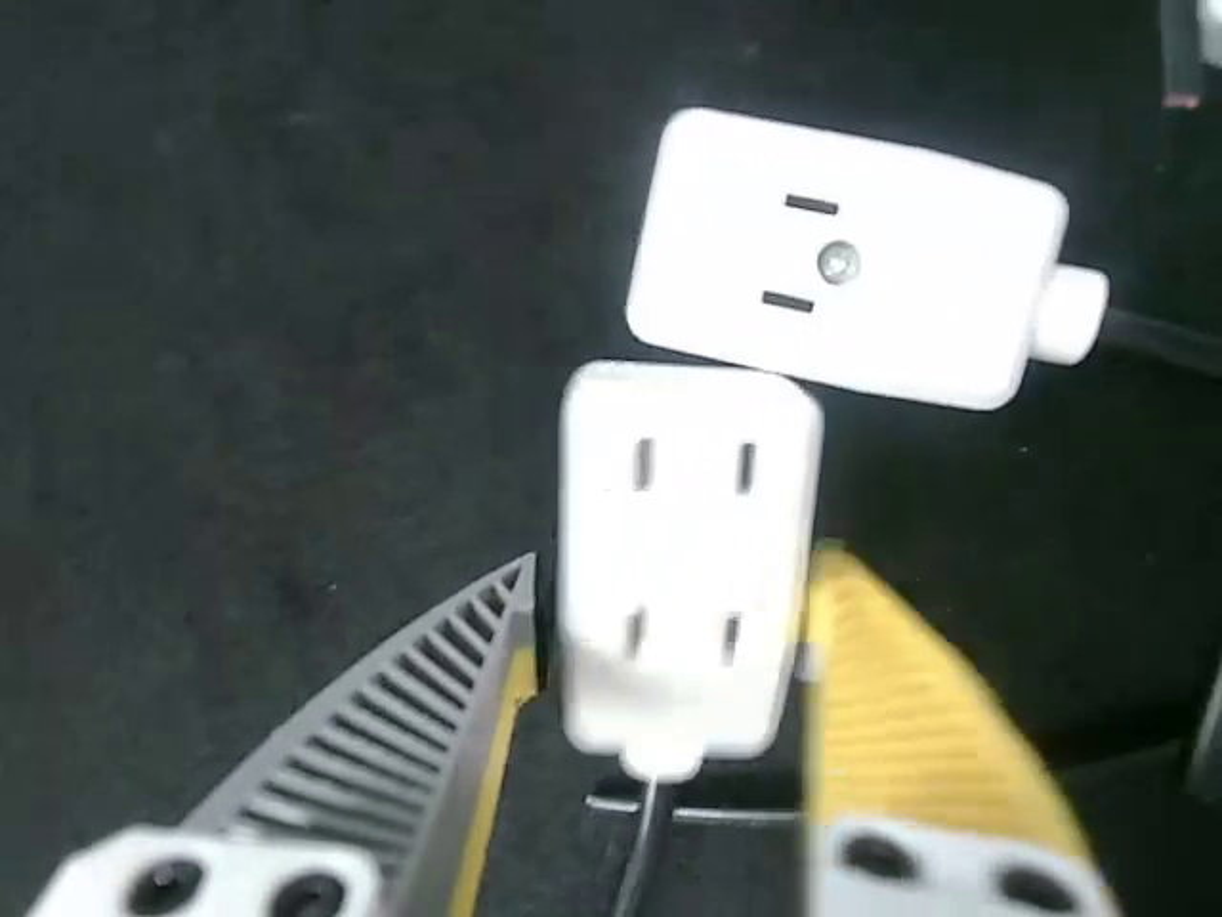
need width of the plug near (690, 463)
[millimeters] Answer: About 30 mm, judging by the image.
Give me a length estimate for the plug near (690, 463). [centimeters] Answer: I'd say 5.3 cm.
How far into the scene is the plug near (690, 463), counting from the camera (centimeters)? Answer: It's roughly 10.2 cm from the lens.
